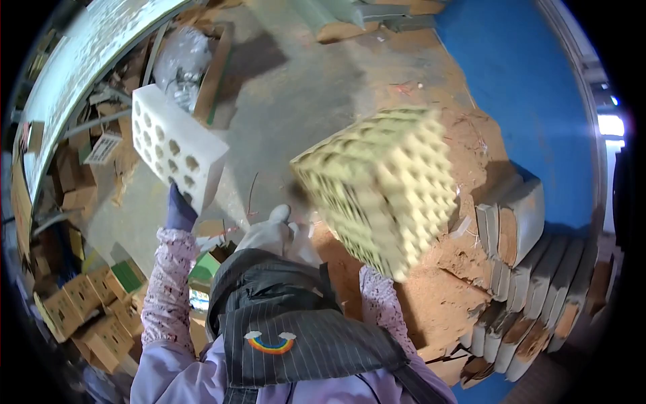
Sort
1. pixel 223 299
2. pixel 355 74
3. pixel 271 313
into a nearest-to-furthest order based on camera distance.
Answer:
pixel 271 313
pixel 223 299
pixel 355 74

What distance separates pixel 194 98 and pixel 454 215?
2.087 m

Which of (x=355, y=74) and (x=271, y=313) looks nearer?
(x=271, y=313)

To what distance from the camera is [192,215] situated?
0.399 meters

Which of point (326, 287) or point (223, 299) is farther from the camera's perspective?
point (326, 287)

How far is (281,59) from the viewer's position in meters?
1.181

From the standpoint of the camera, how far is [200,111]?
950 millimetres

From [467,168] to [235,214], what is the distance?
73.81 inches

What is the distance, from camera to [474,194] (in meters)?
1.413

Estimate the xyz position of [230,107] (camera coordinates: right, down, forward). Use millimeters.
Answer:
(-546, -601, 1185)

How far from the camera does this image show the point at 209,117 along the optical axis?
3.709ft

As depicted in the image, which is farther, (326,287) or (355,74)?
(355,74)

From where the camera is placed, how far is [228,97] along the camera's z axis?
1169 millimetres

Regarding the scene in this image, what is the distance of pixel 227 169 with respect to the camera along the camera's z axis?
4.008ft

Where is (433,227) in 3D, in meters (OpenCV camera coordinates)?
(0.290, 0.071, 0.440)

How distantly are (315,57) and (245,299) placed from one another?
1463 millimetres

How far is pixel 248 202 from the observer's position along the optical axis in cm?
127.1

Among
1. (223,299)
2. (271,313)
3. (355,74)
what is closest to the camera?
(271,313)

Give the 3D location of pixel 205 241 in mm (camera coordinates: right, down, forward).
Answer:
(-683, 268, 1153)

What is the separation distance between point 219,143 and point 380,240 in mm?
336

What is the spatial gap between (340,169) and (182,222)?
1.067 feet

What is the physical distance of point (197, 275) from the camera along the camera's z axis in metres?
0.838

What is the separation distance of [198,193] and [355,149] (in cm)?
30.8
